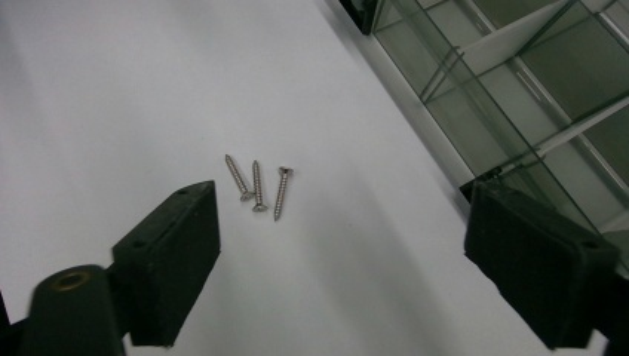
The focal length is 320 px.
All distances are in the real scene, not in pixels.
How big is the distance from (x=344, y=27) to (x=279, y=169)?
8.8 centimetres

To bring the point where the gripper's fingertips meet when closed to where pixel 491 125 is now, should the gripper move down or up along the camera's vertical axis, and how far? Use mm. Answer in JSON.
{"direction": "up", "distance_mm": 27}

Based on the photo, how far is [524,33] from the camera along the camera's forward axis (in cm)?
14.3

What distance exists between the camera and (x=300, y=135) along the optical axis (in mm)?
156

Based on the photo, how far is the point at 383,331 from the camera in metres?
0.13

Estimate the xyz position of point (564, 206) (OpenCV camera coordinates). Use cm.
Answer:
(8.5, 1.0, 10.9)

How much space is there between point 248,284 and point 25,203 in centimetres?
10.6

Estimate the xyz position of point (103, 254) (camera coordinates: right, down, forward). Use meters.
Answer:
(-0.090, 0.033, 0.137)

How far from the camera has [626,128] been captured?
157mm

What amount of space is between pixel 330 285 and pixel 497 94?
12.9 centimetres

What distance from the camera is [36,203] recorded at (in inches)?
5.60

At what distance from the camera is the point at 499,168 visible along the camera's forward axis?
0.13 meters

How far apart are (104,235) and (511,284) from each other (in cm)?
15.2

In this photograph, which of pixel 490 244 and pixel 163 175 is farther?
pixel 163 175

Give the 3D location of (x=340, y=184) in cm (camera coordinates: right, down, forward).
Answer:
(1.2, 0.3, 15.0)

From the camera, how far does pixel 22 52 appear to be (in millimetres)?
163

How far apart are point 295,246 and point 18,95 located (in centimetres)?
15.4

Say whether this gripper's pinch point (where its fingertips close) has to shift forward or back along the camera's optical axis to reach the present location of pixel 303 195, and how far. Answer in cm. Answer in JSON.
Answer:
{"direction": "forward", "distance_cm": 3.5}

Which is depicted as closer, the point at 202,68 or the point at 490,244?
the point at 490,244

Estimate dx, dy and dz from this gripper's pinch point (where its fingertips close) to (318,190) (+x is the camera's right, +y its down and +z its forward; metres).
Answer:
(-0.007, -0.001, 0.036)

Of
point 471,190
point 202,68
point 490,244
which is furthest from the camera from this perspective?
point 202,68

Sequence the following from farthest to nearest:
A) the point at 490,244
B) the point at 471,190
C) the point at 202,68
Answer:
1. the point at 202,68
2. the point at 471,190
3. the point at 490,244

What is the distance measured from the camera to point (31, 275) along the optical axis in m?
0.13

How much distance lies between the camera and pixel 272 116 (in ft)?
0.52

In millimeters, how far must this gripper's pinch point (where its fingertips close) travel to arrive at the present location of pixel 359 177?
41

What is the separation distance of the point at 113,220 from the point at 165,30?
102mm

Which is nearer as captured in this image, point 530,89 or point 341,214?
point 341,214
